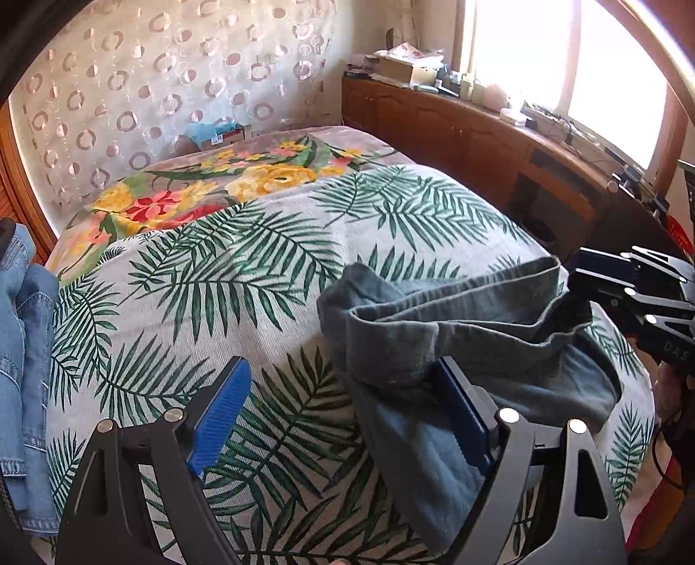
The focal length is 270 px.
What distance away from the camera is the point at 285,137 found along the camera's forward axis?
1.097 metres

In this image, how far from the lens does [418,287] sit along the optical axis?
191mm

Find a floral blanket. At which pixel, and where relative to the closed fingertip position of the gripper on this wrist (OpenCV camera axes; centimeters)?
(195, 195), offset (-49.7, -36.6, 65.0)

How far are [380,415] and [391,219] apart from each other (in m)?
0.192

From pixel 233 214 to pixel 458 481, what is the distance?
28.4 centimetres

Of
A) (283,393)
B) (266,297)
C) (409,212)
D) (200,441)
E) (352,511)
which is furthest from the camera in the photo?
(409,212)

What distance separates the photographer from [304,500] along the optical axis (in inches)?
4.17

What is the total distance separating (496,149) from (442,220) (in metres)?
1.102

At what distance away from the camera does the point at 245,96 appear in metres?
1.355

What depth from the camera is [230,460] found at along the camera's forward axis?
0.380 feet

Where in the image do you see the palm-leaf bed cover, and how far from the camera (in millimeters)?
(260, 269), 205 millimeters

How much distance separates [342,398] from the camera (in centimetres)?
14.4

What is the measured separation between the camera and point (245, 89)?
4.325 feet

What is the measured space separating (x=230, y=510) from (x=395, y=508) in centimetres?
8.6

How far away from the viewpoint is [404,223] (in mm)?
250

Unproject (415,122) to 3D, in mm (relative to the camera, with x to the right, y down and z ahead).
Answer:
(429, -975, 1279)

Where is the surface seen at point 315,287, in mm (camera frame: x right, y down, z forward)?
(-19, -4, 196)

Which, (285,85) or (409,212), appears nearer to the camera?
(409,212)
